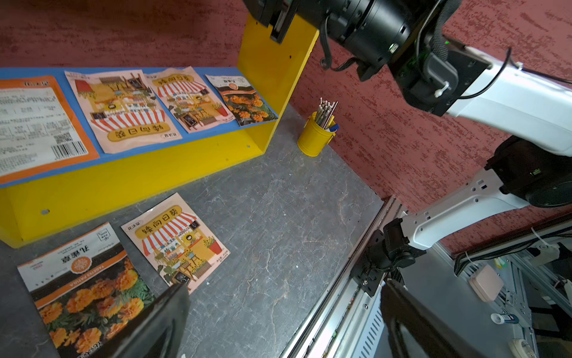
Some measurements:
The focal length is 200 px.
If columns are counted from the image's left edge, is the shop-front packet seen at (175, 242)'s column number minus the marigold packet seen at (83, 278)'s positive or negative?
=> positive
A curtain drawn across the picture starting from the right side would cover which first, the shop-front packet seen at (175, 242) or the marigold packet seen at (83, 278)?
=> the shop-front packet
